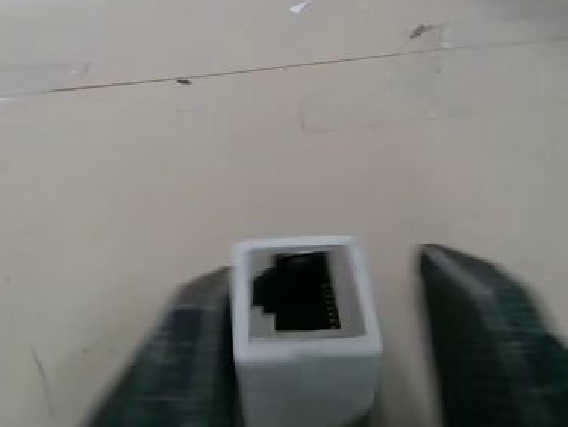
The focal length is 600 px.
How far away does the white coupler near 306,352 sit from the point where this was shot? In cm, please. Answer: Depth: 7.9 centimeters.
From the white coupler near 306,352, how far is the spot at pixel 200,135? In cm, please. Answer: Looks like 9.8 centimeters.
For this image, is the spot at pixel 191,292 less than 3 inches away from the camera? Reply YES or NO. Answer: NO
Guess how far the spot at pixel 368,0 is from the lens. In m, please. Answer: Around 0.233 meters.
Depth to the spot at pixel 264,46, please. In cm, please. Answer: It's roughly 20.6 centimeters from the lens.
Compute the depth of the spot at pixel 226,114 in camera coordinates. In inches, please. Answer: 6.8 inches or so.
